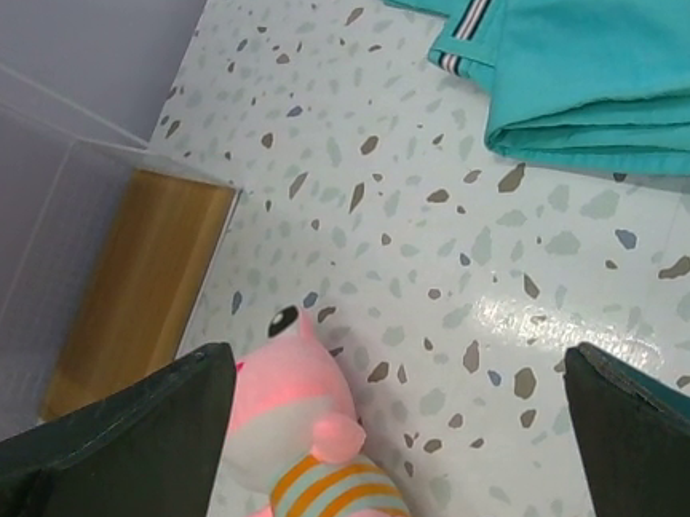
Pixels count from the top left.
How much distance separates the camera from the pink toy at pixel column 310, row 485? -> 36.9cm
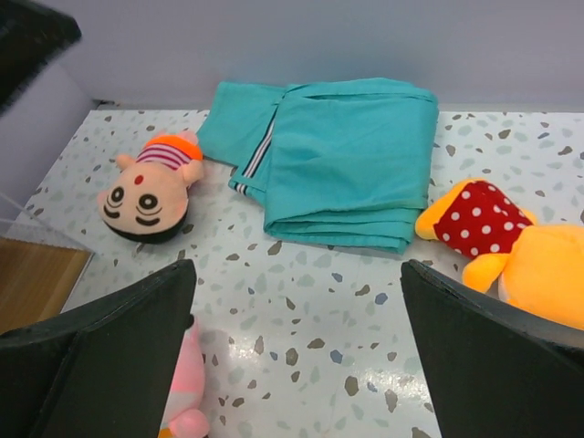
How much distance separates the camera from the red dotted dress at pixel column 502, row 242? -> 34.3cm
